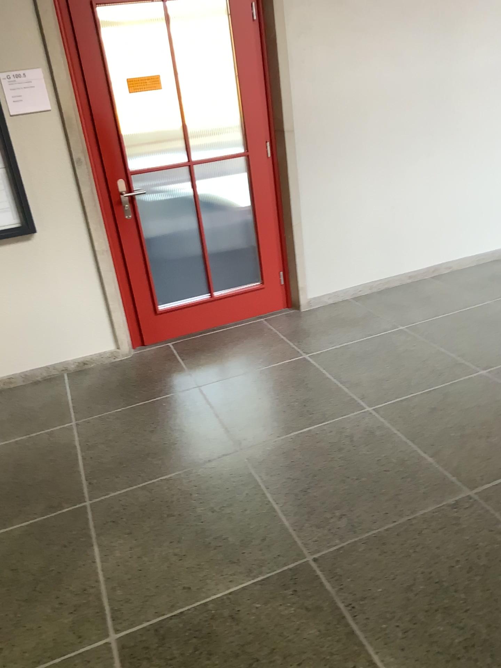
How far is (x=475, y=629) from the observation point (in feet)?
5.25

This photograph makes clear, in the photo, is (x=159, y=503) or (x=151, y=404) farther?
(x=151, y=404)

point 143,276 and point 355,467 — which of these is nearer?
point 355,467

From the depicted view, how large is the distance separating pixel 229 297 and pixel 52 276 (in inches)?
46.1

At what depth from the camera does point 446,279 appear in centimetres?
416

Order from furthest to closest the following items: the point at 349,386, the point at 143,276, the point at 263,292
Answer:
the point at 263,292
the point at 143,276
the point at 349,386

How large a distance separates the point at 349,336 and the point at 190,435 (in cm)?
130

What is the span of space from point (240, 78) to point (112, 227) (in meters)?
1.19

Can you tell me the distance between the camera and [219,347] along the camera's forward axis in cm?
355

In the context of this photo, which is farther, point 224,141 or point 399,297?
point 399,297

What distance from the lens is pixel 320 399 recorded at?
2850mm

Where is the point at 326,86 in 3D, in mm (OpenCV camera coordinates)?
(474, -1559, 3504)

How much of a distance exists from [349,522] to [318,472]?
0.31 metres

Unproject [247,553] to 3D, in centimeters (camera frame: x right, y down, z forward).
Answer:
(-1, 78, 195)

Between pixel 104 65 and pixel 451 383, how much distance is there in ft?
8.31

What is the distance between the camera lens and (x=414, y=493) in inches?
84.1

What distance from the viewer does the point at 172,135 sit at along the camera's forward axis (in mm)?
3303

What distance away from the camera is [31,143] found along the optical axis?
297 cm

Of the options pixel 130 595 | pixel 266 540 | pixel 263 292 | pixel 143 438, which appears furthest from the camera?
pixel 263 292

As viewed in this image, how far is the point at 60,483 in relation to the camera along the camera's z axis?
2438mm

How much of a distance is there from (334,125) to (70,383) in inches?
92.2

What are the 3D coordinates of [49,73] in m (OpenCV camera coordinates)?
(-1.07, -1.37, 2.93)

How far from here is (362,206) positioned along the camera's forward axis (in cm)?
390
